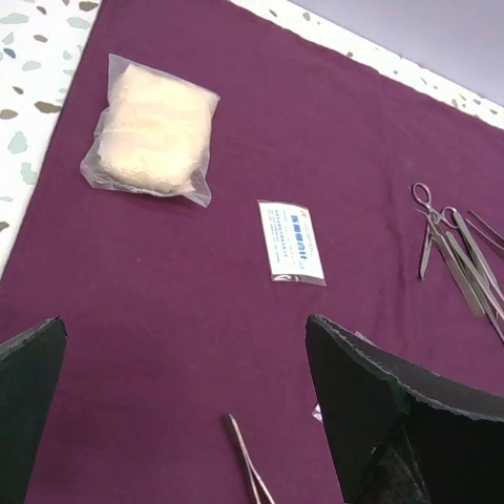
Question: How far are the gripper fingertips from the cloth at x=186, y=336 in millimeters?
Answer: 112 mm.

